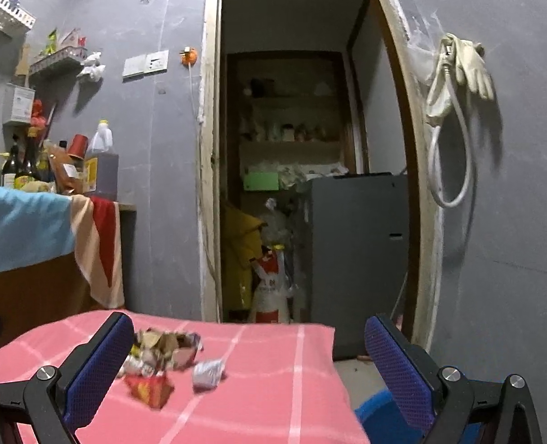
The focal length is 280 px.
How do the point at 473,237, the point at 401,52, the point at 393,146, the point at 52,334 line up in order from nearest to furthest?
the point at 52,334 → the point at 473,237 → the point at 401,52 → the point at 393,146

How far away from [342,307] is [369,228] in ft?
1.199

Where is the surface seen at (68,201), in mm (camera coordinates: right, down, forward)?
(-417, -48, 454)

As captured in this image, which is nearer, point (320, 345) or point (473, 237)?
point (320, 345)

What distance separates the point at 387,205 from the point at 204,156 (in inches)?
32.34

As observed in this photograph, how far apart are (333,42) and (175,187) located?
6.393 ft

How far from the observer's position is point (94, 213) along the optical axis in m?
0.546

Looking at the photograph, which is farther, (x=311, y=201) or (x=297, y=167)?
(x=297, y=167)

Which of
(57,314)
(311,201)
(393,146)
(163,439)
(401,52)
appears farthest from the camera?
(393,146)

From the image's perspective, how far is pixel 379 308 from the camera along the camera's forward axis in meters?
1.160

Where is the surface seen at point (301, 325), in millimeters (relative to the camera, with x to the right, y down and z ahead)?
(50, 175, 445)

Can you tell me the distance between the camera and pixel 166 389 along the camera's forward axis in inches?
9.52

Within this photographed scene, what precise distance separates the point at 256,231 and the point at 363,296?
0.815 m

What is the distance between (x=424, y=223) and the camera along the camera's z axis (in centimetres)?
81.6

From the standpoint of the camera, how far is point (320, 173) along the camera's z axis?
2.067 m

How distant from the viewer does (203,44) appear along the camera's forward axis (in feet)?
2.573

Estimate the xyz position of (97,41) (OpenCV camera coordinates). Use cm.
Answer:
(-68.7, -75.3, 77.1)

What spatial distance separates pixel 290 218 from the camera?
1.727 m

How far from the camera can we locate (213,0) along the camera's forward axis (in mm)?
784

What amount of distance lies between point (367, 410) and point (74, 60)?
131.7 cm

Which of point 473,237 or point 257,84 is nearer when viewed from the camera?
point 473,237

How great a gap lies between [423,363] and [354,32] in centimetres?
220.3

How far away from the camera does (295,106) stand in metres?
2.076
